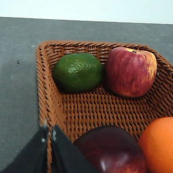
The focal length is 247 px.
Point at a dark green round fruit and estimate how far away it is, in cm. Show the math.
Pixel: (78, 72)
Opposite edges: (76, 53), (78, 93)
Span in the image = √((78 - 76)² + (93 - 53)²) = 40 px
Actual span ≈ 5.8 cm
Depth = focal length · actual span / span in the image = 247 · 5.8 / 40 = 35.8 cm
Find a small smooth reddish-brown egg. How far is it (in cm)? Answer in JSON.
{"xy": [113, 156], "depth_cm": 19.8}
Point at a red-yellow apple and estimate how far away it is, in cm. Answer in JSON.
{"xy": [131, 71], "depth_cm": 33.7}
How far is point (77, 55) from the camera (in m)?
0.361
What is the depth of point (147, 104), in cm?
36.3
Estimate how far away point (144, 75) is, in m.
0.339
